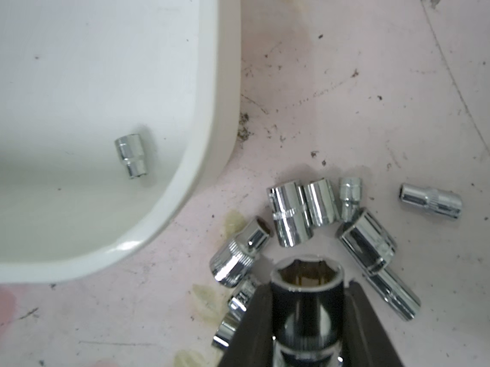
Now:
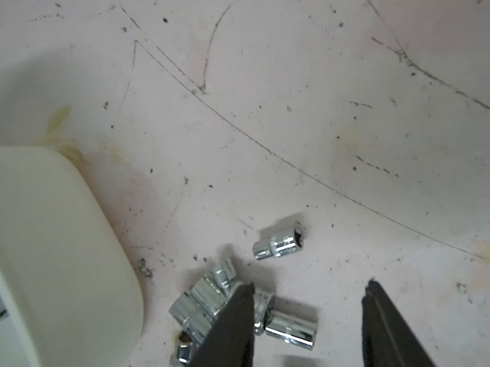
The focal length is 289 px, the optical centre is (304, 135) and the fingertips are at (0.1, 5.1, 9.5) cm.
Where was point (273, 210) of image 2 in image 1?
[433, 165]
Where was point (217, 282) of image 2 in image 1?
[339, 194]
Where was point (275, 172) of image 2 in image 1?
[459, 132]
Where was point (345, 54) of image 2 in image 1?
out of view
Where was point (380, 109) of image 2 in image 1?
out of view
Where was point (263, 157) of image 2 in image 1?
[456, 110]
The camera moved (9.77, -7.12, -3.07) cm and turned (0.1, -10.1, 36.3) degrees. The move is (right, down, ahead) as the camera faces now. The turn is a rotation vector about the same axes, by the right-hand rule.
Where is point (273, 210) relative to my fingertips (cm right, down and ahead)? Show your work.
Match in image 1: (433, 165)
Lens distortion: small
With the camera's turn undone = (433, 165) rotated by (-0.1, 10.1, -36.3) degrees = (489, 61)
Shift in x = 489 − 273 = 216 px
Pixels from centre = 489 − 304 = 185 px
Depth = (focal length × move right − pixels from centre × move ahead) / shift = (289 × 9.77 − 185 × (-3.07)) / 216 = (2823.53 − (-567.95)) / 216 = 3391.48 / 216 = 15.7 cm
Right of the camera ≈ -1.7 cm
Down from the camera ≈ 3.8 cm
Offset = (right, down, depth) − fingertips = (-1.7, 3.8, 15.7) − (0.1, 5.1, 9.5) = (-1.8, -1.3, 6.2) cm
Would the fingertips close on that exact spot? no
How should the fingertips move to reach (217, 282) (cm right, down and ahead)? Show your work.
Match in image 1: (339, 194)
Lens distortion: small
With the camera's turn undone = (339, 194) rotated by (-0.1, 10.1, -36.3) degrees = (419, 147)
Shift in x = 419 − 217 = 202 px
Pixels from centre = 419 − 304 = 115 px
Depth = (focal length × move right − pixels from centre × move ahead) / shift = (289 × 9.77 − 115 × (-3.07)) / 202 = (2823.53 − (-353.05)) / 202 = 3176.58 / 202 = 15.7 cm
Right of the camera ≈ -4.8 cm
Down from the camera ≈ 7.5 cm
Offset = (right, down, depth) − fingertips = (-4.8, 7.5, 15.7) − (0.1, 5.1, 9.5) = (-4.9, 2.4, 6.2) cm
Would the fingertips close on that exact spot? no
